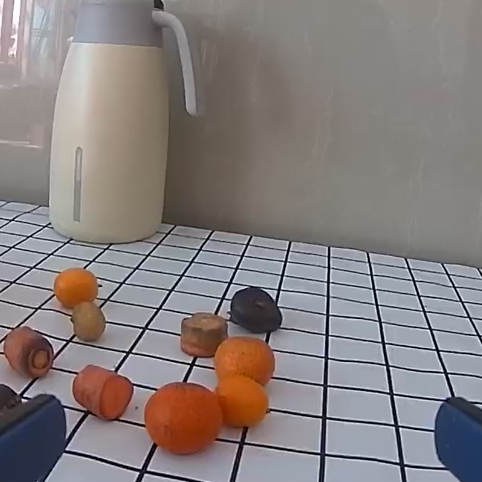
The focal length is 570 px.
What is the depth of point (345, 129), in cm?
68.0
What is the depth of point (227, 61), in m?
0.672
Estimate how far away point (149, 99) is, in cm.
58.8
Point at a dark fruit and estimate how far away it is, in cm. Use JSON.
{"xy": [252, 307], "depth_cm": 45.8}
